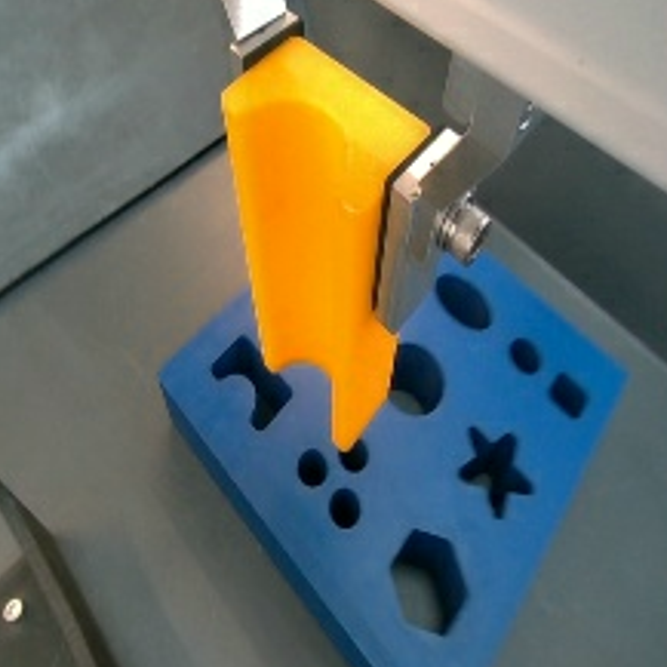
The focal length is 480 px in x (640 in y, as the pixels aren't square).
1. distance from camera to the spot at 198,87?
18.5in.
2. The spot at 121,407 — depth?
13.8in.
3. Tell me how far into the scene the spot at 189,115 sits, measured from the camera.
18.3in.
